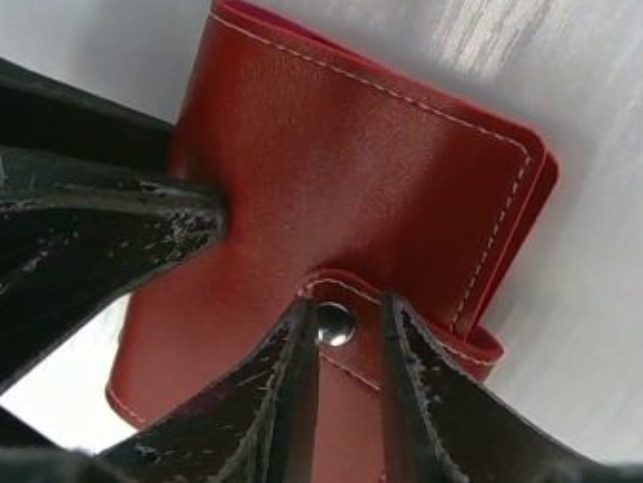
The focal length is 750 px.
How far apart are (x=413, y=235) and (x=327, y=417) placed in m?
0.046

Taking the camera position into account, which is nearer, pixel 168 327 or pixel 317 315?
pixel 317 315

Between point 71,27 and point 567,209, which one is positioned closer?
point 567,209

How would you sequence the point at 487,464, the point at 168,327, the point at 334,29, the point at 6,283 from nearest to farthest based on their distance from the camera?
1. the point at 487,464
2. the point at 6,283
3. the point at 334,29
4. the point at 168,327

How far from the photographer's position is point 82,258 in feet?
0.475

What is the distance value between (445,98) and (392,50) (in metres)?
0.021

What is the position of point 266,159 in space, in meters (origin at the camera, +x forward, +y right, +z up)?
(0.155, -0.011, 0.017)

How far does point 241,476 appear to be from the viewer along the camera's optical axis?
0.225ft

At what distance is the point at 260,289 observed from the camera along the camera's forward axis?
164 millimetres

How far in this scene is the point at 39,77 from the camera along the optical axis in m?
0.147

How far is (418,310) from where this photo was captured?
15.1cm

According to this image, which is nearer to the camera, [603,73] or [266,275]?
[603,73]

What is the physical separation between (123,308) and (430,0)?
0.367 ft

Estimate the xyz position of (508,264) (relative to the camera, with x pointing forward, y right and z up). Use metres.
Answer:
(0.149, 0.038, -0.005)

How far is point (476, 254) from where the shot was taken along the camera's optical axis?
14.4 centimetres

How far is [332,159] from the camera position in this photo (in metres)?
0.149

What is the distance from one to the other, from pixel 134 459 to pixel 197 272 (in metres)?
0.097

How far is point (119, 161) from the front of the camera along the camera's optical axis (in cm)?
16.5

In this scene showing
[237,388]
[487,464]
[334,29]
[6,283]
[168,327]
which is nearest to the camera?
[487,464]

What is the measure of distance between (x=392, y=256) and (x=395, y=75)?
0.036 metres

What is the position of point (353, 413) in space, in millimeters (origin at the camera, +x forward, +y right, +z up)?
(162, 7, -37)

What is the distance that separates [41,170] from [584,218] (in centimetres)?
10.2

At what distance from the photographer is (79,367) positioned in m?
0.213
